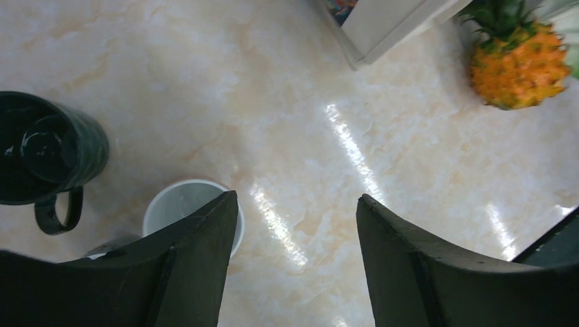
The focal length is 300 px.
The point at (384, 23) has a depth from the camera of 11.2 inches.
Measured point to point, the point at (549, 263) and the point at (270, 101) are 20.8 inches apart.
Of the point at (270, 101) and the point at (549, 263), the more distant from the viewpoint is the point at (549, 263).
The camera's distance to the point at (192, 89) comes out to 13.2 inches.
The depth of the point at (295, 103) is 14.4 inches.
Looking through the camera, the point at (348, 17) is about 12.6 inches away.
The point at (13, 212) is at a depth of 11.7 inches.
